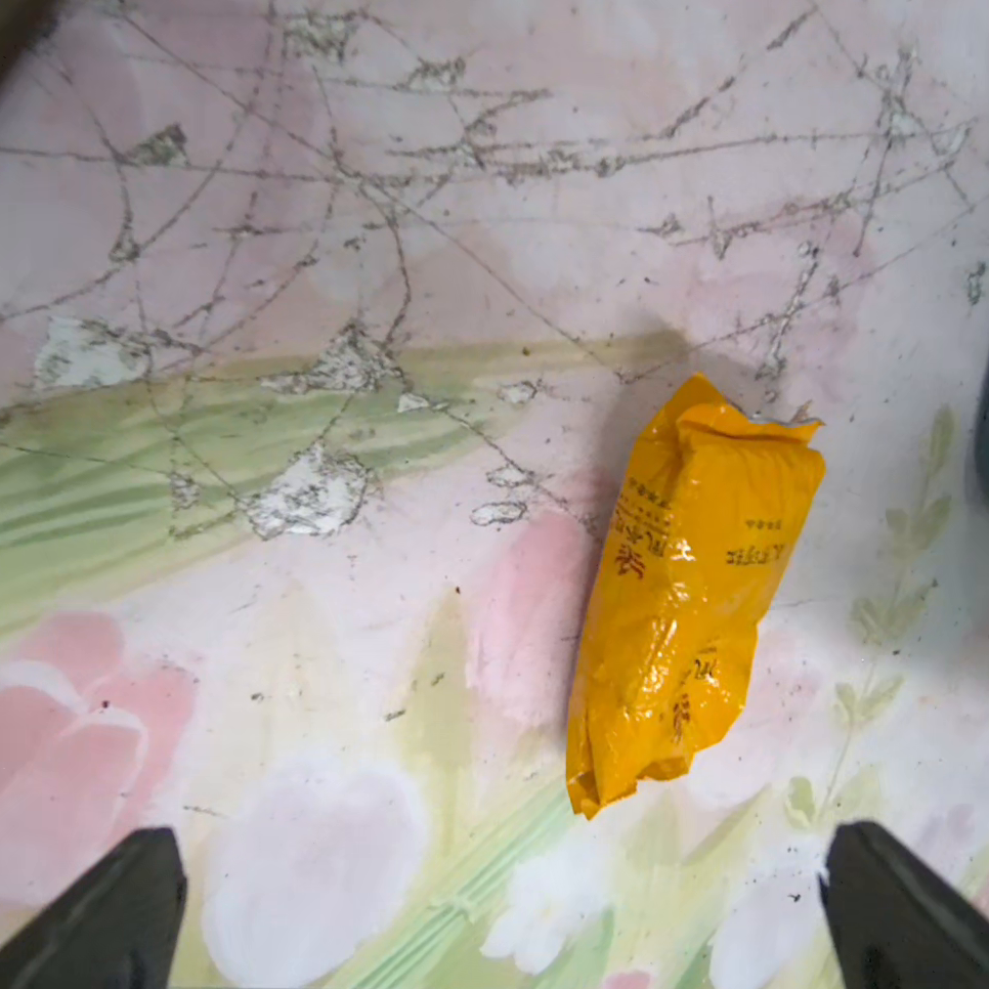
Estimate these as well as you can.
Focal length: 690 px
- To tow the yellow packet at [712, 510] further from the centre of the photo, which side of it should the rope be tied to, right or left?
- Right
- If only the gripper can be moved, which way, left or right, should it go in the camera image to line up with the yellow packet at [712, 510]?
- Right
